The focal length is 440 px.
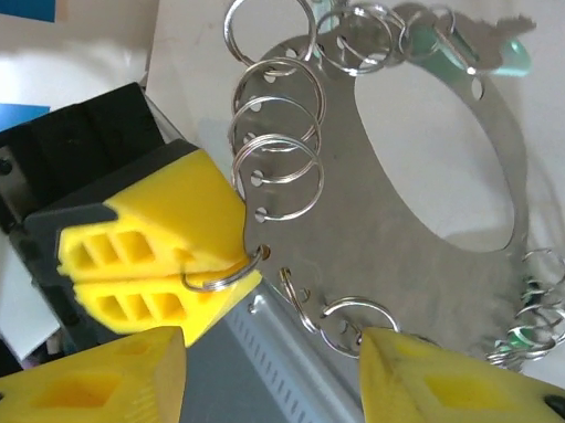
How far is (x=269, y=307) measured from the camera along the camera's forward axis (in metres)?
0.404

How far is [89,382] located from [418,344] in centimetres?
5.9

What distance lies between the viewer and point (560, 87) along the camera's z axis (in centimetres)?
20.0

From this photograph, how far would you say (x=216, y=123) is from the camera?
0.473 meters

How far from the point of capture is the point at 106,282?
13.0cm

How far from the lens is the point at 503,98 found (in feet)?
0.726

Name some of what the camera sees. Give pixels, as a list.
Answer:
- keyring [352,220]

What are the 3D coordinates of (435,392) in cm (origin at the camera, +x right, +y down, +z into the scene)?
(2.5, 3.0, 7.3)

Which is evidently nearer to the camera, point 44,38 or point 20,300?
point 20,300

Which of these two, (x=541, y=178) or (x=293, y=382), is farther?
(x=293, y=382)

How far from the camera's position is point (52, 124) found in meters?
0.152

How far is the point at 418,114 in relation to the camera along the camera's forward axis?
26.3cm

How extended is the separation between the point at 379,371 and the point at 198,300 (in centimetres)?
5.5

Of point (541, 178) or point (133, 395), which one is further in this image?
point (541, 178)

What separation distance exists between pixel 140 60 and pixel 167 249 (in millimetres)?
637

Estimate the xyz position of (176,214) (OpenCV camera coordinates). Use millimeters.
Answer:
(-27, 1, 111)

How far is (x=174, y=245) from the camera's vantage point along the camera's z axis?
110mm

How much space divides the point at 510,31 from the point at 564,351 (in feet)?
0.513
